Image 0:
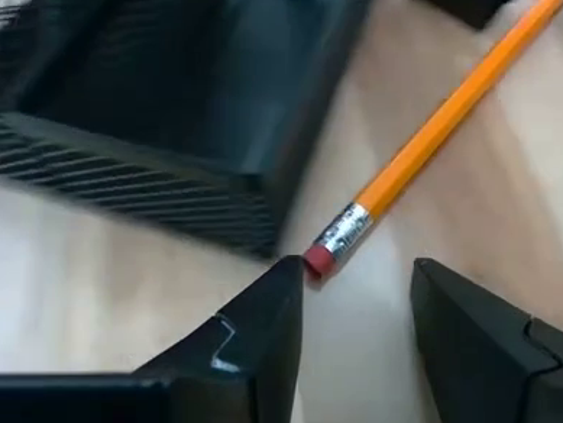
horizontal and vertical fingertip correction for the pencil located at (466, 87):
right: 0.03 meters, then up: 0.04 meters
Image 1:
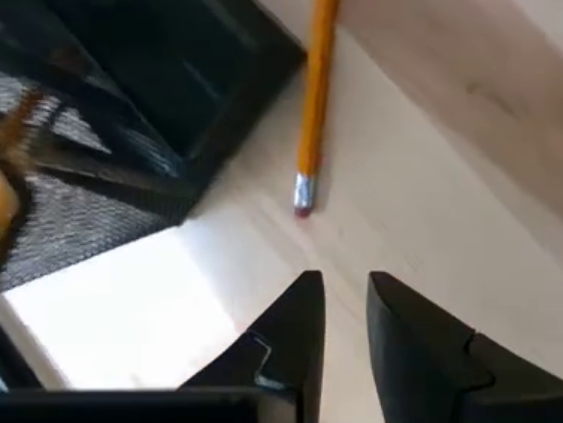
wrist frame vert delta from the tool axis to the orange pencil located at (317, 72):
up: 0.04 meters
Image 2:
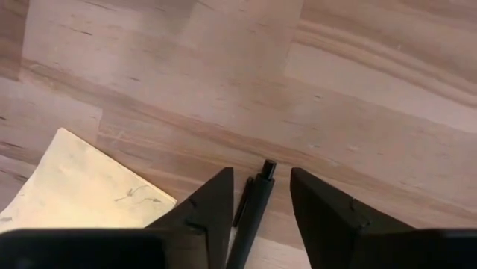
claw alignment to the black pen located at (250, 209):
left: 0.01 meters, then down: 0.03 meters
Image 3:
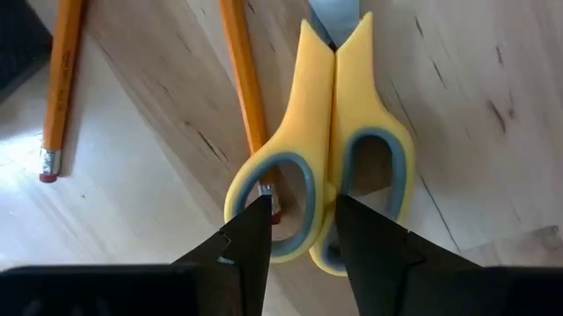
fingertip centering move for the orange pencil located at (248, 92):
left: 0.02 meters, then up: 0.04 meters
